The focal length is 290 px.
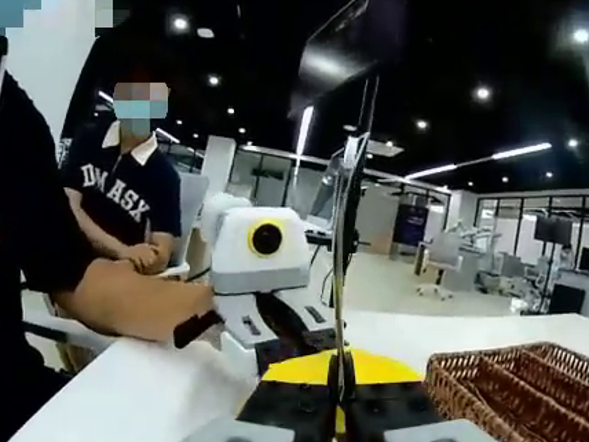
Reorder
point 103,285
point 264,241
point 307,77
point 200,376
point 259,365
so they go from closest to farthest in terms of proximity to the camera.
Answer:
point 259,365
point 264,241
point 200,376
point 103,285
point 307,77

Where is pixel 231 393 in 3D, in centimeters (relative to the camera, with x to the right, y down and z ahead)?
(-6.8, 16.8, 24.6)

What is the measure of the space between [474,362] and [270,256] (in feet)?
0.933

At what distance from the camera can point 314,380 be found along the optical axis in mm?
86

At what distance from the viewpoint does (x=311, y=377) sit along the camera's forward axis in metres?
0.088

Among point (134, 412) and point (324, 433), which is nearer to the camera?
point (324, 433)

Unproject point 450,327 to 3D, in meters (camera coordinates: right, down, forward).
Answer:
(0.316, 0.222, 0.508)

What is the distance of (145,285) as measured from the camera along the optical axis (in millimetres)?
330

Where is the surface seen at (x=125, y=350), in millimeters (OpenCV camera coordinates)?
(-199, 144, 268)

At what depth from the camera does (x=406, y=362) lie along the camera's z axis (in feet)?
1.176

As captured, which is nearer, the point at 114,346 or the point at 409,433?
the point at 409,433

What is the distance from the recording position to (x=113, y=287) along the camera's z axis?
1.017 ft

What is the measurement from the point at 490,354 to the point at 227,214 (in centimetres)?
34.8

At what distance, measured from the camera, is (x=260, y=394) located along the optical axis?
7.7 cm

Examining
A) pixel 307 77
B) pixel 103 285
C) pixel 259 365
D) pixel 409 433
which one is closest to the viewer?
pixel 409 433

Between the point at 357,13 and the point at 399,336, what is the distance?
854 millimetres

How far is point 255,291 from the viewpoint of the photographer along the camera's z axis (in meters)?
0.215

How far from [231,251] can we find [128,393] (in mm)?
175

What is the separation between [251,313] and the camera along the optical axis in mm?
198

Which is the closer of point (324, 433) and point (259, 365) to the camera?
point (324, 433)

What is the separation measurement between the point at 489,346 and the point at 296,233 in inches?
17.68

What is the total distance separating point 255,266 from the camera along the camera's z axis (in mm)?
209

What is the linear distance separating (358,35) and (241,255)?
729 mm
